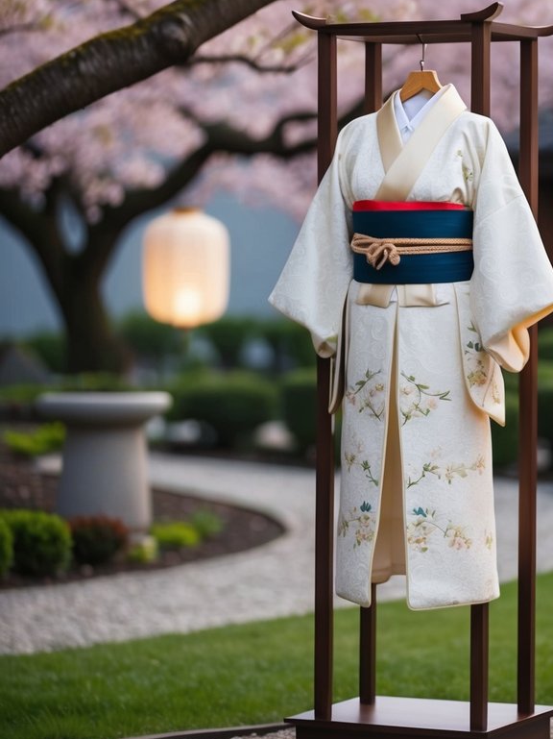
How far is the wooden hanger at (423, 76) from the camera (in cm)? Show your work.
Opposite edges: (418, 34), (418, 95)
Actual span ≈ 18.1 cm
Span in the image = 95 - 34 = 61 px
Focal length ≈ 1550 px
Depth = focal length · actual span / span in the image = 1550 · 18.1 / 61 = 459.9 cm
